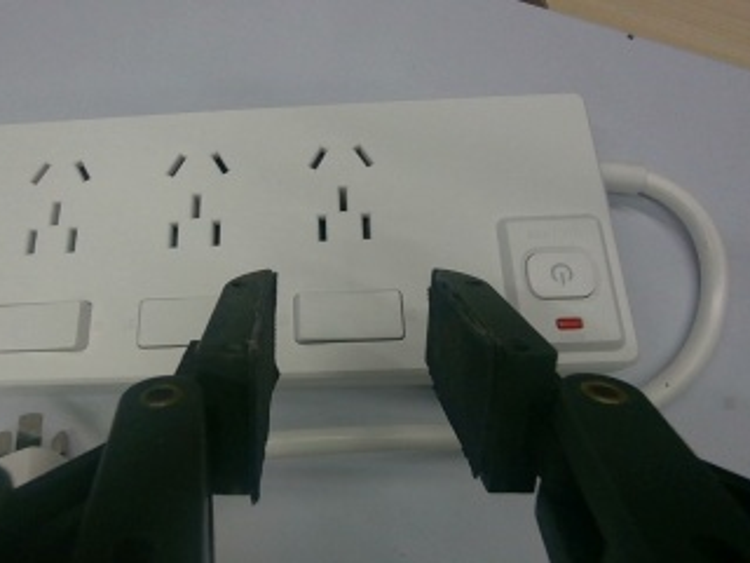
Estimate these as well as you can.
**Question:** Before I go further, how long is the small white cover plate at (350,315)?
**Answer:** 0.029 m

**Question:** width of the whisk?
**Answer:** This photo doesn't show any whisk.

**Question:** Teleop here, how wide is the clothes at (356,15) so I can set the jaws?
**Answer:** The camera can't see the clothes from here.

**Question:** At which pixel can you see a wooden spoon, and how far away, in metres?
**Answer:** I don't see the wooden spoon anywhere in the frame.

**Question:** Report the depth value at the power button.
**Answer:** 0.137 m

